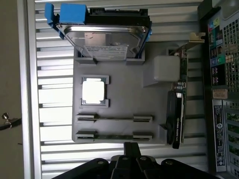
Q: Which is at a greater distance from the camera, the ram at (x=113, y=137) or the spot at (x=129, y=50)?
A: The ram at (x=113, y=137)
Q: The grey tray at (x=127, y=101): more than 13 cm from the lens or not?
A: Yes
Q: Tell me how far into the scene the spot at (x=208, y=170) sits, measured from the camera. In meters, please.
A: 0.294 m
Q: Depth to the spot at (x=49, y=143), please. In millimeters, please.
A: 311 mm
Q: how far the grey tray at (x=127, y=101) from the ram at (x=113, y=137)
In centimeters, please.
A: 7.6 cm
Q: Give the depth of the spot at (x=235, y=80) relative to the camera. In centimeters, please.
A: 22.9 cm
